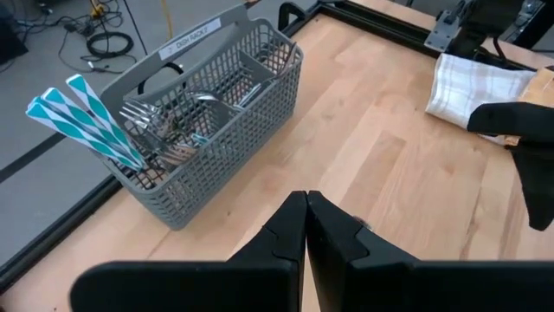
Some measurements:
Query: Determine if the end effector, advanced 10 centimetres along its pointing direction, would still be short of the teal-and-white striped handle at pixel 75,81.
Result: yes
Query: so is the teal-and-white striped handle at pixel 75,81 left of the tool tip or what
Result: yes
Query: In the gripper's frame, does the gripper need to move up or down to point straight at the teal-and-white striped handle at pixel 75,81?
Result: up
